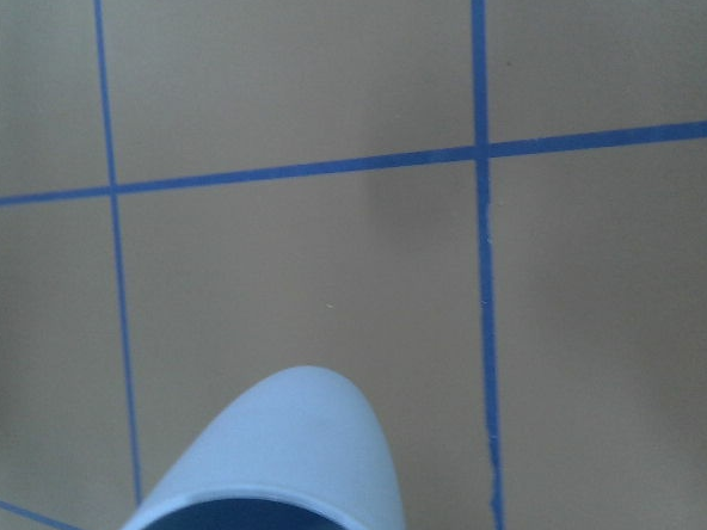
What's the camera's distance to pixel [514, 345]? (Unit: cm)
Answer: approx. 39.6 centimeters
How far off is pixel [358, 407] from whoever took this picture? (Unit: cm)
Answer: approx. 18.1 centimeters
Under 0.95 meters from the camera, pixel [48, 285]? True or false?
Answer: true
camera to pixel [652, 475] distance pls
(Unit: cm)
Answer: approx. 36.0 centimeters
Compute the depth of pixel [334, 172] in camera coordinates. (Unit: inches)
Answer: approx. 17.9 inches
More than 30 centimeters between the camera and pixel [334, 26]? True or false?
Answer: true
